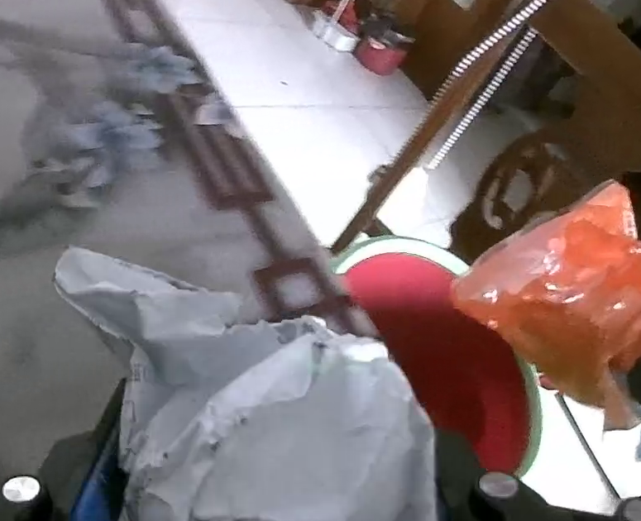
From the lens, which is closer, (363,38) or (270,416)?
(270,416)

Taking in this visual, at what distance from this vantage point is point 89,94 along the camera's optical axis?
0.969 ft

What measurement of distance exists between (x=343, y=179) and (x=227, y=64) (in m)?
0.652

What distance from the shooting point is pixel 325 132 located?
1.812 m

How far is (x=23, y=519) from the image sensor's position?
0.060m

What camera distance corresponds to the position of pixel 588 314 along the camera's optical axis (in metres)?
0.167

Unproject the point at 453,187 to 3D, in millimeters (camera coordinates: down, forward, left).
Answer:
(-293, 2001, -541)

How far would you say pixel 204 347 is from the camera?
8.6 centimetres

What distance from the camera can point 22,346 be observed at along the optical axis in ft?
0.619

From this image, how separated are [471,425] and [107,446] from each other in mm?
486

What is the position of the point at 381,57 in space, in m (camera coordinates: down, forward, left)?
(-0.947, 2.251, -0.302)

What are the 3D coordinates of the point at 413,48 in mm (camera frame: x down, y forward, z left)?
(-1064, 2393, -486)

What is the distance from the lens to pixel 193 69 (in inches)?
14.13

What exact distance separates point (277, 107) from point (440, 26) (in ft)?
3.509

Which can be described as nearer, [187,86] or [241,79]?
[187,86]

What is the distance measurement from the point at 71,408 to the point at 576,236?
0.735ft

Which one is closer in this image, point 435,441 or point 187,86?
point 435,441

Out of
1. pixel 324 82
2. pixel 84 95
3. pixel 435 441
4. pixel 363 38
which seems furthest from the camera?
pixel 363 38

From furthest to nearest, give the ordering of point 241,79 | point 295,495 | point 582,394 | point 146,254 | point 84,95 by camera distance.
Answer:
point 241,79
point 84,95
point 146,254
point 582,394
point 295,495

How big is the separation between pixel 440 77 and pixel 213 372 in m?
2.512

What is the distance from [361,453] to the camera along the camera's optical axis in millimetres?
75

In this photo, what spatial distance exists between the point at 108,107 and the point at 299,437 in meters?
0.287

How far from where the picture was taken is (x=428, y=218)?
1787mm
